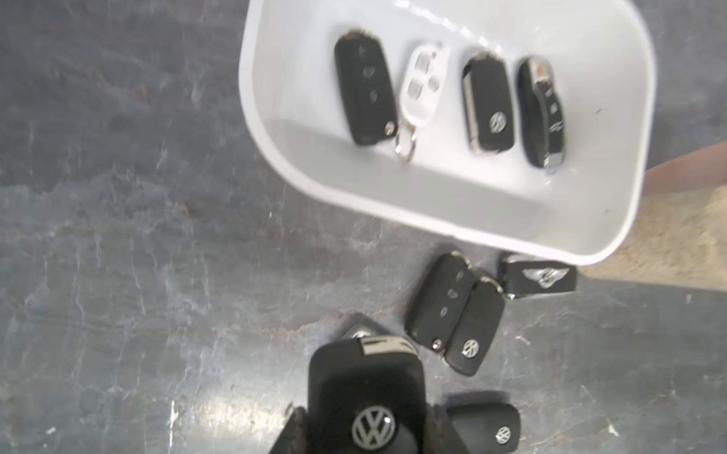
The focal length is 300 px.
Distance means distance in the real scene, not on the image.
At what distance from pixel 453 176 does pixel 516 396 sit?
177 millimetres

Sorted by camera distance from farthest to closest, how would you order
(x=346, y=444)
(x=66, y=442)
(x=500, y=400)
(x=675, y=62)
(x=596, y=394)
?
(x=675, y=62) → (x=596, y=394) → (x=500, y=400) → (x=66, y=442) → (x=346, y=444)

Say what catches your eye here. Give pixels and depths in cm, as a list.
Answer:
- storage box (475, 203): 23.7 cm
- table (98, 255): 17.3 cm

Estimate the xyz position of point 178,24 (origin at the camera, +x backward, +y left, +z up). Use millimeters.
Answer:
(-191, 111, 113)

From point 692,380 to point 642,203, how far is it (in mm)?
228

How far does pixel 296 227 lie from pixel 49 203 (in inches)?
5.27

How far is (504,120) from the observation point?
22.7 cm

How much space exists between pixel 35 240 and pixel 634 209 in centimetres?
35.6

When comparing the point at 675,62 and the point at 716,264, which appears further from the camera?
the point at 675,62

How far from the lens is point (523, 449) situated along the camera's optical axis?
243 mm

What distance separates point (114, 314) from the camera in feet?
0.57

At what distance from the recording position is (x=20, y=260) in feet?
0.54

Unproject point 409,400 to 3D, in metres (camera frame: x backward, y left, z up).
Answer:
(-0.077, -0.012, -0.043)

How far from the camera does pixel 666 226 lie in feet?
0.64

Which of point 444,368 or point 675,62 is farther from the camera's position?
point 675,62

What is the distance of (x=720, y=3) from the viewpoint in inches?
12.91

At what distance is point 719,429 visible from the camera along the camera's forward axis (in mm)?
309

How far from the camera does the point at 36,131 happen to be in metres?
0.17
